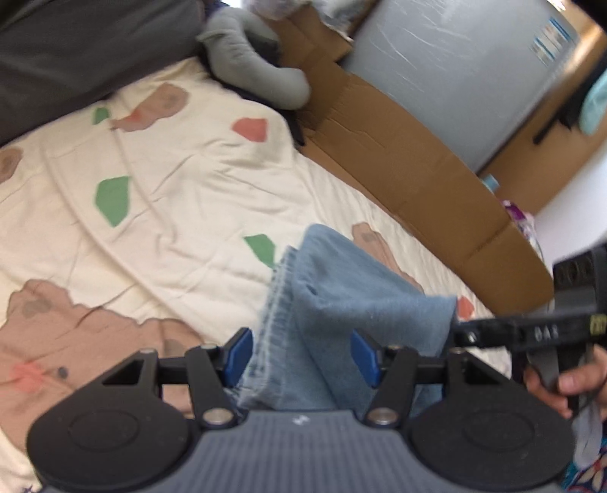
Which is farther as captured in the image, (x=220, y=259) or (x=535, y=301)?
(x=535, y=301)

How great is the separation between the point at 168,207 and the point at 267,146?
0.24 m

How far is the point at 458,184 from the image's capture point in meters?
0.55

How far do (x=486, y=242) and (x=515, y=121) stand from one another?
0.32 m

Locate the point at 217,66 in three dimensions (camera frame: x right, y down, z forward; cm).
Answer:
(-16.5, -39.6, 43.1)

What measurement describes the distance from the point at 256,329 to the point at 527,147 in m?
0.94

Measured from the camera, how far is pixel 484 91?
1.480ft

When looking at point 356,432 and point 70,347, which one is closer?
point 356,432

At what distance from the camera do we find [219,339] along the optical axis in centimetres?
26.6

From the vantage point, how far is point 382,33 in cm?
48.7

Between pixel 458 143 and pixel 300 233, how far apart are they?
468 millimetres

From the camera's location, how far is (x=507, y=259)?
528mm

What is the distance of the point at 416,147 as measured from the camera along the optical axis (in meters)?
0.57

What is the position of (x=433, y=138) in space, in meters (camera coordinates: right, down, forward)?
(0.300, -0.291, 0.538)

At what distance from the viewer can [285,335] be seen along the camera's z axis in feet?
0.79

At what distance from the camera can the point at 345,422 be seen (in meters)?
0.05

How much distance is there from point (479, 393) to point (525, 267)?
2.138ft

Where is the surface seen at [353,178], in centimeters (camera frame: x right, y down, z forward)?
(13.2, -22.9, 68.7)

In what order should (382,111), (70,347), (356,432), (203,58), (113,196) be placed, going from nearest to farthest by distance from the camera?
1. (356,432)
2. (70,347)
3. (113,196)
4. (203,58)
5. (382,111)

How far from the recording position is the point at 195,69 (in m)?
0.44

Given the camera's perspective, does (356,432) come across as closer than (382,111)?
Yes

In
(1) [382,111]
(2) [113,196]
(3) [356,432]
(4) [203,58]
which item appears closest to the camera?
(3) [356,432]

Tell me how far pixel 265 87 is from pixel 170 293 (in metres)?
0.44
